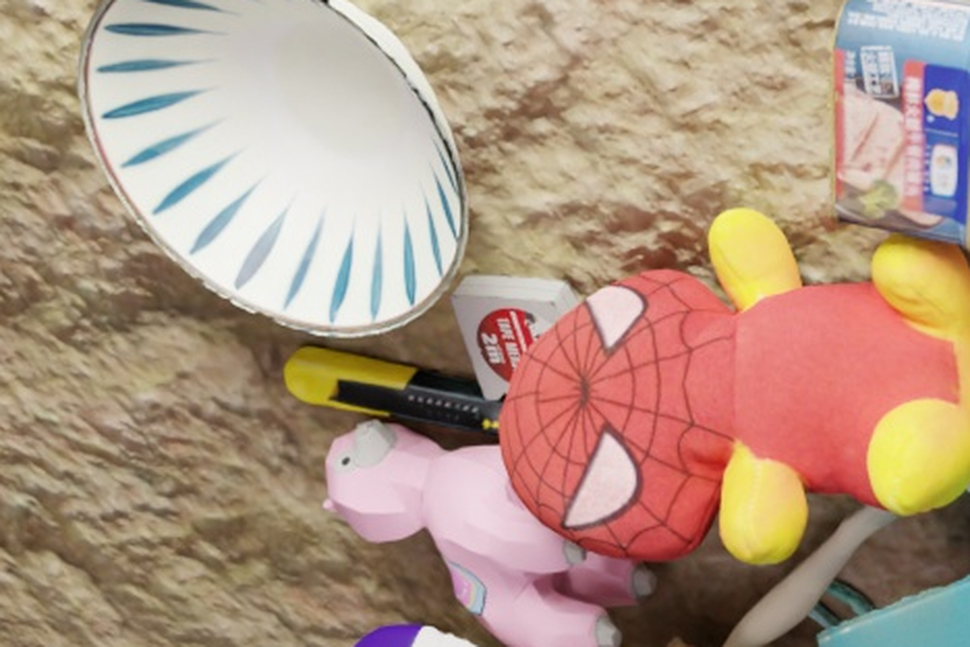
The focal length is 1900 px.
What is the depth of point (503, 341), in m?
0.860
